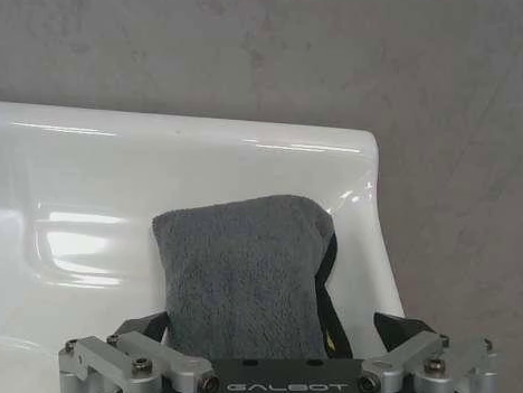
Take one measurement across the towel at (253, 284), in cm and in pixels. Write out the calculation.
Physical size ≈ 9.2 cm
Edge pixels: (166, 296), (330, 274)
Size in the image = √((330 − 166)² + (296 − 274)²) = 165 px
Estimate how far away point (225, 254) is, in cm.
22.1
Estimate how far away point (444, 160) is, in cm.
31.7
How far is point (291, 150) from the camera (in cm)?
27.1
